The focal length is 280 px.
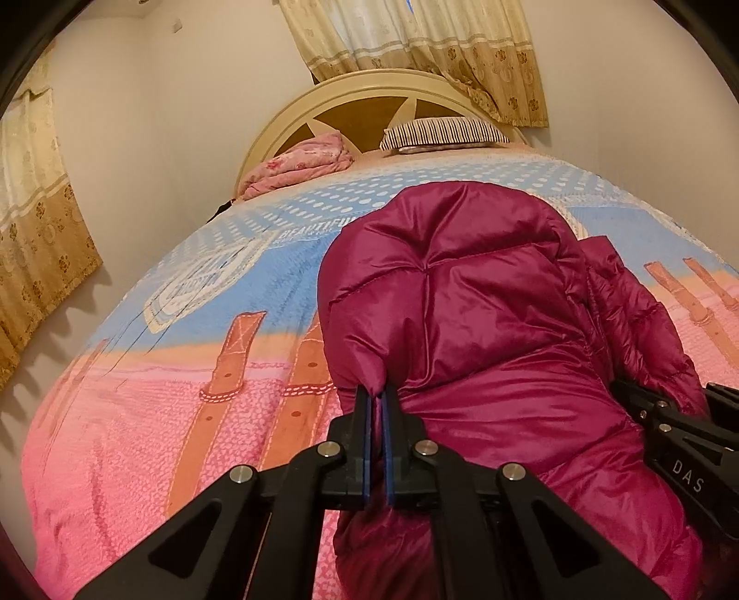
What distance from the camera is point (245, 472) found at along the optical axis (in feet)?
0.206

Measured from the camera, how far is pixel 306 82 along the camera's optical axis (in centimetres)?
119.9

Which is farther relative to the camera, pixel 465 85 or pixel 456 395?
pixel 465 85

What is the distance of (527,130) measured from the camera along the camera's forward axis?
1.244 m

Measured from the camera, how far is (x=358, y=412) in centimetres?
9.5

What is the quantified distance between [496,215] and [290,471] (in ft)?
0.500

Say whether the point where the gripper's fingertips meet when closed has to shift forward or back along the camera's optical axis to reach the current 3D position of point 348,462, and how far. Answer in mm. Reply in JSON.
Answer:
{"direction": "back", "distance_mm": 57}

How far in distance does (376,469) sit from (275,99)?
6.166ft

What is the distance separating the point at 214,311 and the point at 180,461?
9.28 inches

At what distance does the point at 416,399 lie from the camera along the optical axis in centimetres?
11.7

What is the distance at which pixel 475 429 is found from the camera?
0.098 metres

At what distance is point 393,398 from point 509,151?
1278mm

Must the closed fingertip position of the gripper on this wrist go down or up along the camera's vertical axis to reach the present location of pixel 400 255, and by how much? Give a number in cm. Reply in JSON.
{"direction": "up", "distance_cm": 6.8}

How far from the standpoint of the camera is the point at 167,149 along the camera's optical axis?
4.472 feet

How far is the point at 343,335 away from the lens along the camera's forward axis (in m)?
0.126

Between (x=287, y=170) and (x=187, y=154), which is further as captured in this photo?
(x=187, y=154)

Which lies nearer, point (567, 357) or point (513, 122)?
point (567, 357)

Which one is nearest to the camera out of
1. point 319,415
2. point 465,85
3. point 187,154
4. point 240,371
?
point 319,415

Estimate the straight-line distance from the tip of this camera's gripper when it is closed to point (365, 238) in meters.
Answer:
0.082

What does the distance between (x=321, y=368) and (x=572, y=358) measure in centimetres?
19.2

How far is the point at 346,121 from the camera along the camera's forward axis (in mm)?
1314

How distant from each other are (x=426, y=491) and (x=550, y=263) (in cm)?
13.1

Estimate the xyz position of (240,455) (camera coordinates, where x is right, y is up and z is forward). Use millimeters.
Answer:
(-101, -105, 186)

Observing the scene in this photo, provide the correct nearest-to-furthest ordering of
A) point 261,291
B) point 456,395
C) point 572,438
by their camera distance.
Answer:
point 572,438 < point 456,395 < point 261,291

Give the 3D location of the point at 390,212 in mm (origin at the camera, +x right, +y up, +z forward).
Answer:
(11, 62, 157)

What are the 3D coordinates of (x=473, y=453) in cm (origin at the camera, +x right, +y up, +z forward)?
(3.7, -4.9, 9.1)

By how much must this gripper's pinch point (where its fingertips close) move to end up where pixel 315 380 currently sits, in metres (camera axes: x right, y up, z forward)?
(-0.047, -0.017, 0.103)
